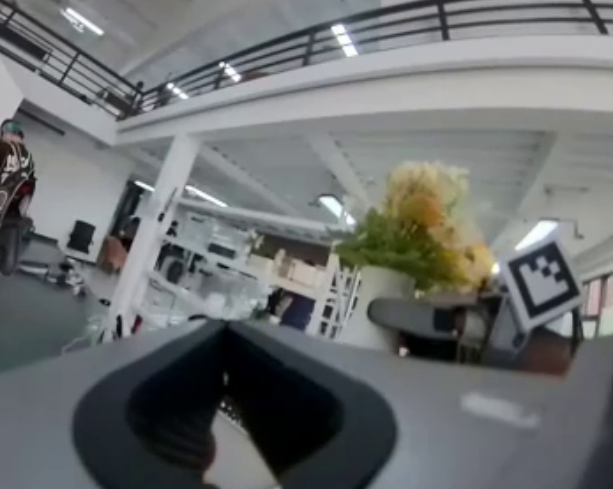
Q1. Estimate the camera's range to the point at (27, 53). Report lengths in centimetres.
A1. 199.5 cm

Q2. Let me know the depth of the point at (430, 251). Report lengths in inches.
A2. 10.8 in

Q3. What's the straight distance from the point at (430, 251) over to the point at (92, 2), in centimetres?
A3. 814.2 cm

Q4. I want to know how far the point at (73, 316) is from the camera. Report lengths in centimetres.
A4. 204.1 cm

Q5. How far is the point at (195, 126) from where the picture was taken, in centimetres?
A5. 260.4 cm

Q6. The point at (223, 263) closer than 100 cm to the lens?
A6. no

